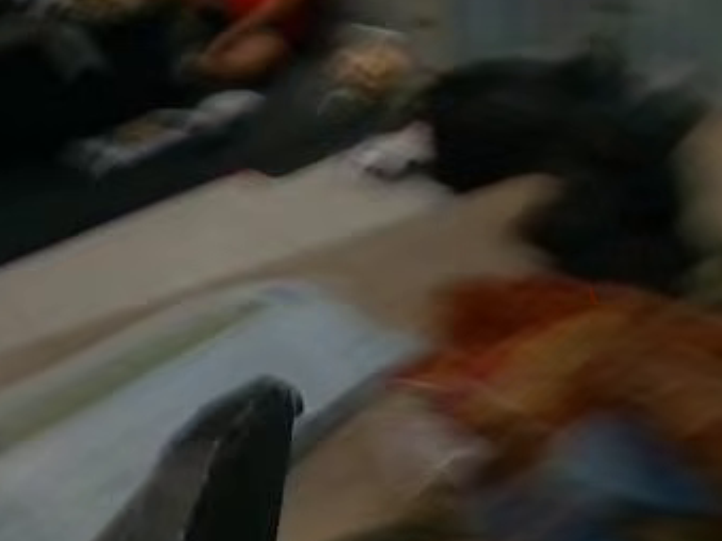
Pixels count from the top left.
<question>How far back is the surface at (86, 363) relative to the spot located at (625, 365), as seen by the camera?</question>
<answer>4.6 inches</answer>
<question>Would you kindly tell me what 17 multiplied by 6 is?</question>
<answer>It is 102.</answer>
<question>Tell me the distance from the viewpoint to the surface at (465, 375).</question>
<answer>12.0 inches</answer>
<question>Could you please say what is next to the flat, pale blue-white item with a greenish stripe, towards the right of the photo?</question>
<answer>A blurry, multicoloured item with orange, yellow and blue areas is to its right.</answer>
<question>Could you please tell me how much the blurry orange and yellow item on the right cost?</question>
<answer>I'm sorry, but I can't tell its price from the photo.</answer>
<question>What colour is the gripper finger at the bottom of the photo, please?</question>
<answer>The gripper finger is dark grey to black.</answer>
